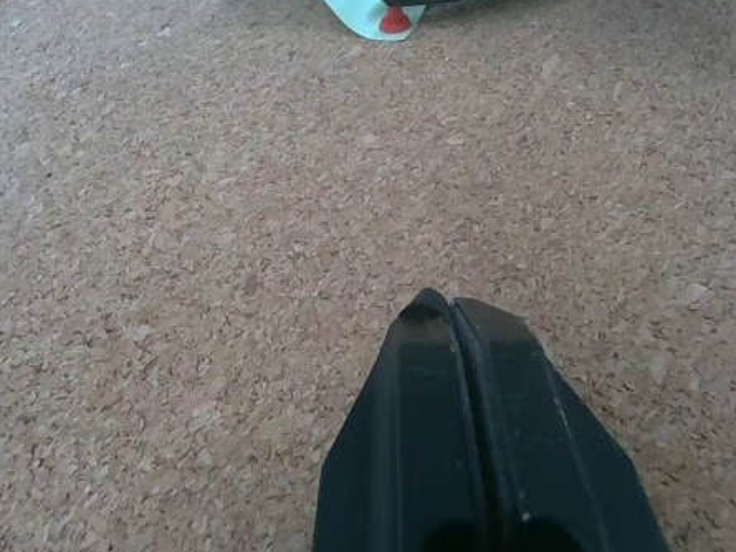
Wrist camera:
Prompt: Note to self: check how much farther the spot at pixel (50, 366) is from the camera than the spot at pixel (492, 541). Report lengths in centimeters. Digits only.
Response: 5.6

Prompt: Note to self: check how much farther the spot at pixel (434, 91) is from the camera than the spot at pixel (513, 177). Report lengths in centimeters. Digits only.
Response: 2.2

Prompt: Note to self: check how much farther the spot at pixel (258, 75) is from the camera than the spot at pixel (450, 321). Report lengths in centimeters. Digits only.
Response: 7.4

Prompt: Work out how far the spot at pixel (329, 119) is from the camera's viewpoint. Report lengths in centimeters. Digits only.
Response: 14.8

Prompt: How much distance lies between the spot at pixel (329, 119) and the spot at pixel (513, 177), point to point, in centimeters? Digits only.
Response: 4.6

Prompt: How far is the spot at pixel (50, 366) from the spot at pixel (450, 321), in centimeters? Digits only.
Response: 7.3

